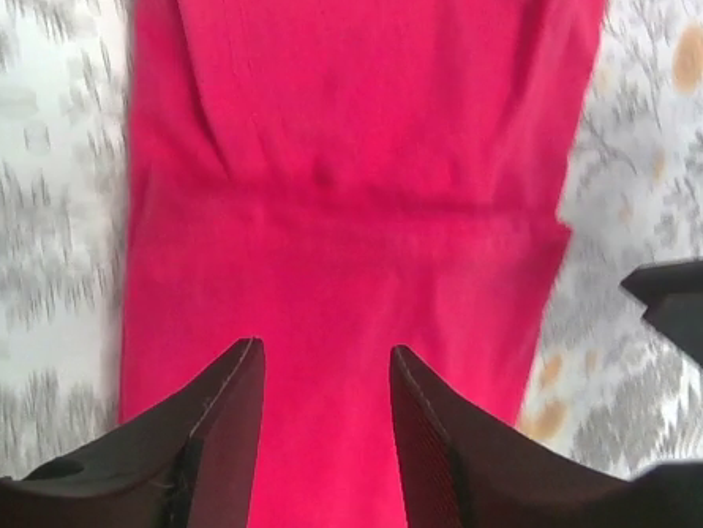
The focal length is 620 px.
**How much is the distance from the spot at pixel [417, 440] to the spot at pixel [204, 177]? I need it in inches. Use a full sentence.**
A straight line from the spot at pixel [417, 440] to the spot at pixel [204, 177] would be 5.3 inches long.

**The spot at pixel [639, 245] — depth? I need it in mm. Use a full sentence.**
Relative to the camera, the spot at pixel [639, 245] sits at a depth of 410 millimeters.

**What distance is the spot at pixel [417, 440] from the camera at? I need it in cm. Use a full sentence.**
The spot at pixel [417, 440] lies at roughly 9.9 centimeters from the camera.

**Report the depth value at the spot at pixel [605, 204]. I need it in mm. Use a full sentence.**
Looking through the camera, the spot at pixel [605, 204] is about 371 millimeters away.

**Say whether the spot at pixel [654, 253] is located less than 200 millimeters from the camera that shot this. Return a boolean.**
False

